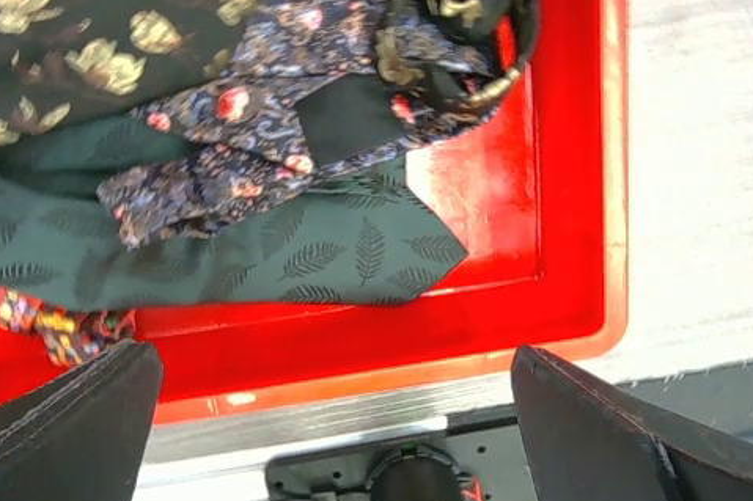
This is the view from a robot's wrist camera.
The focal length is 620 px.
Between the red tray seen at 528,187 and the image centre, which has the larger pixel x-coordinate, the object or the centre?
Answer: the object
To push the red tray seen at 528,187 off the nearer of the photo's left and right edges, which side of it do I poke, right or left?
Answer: left
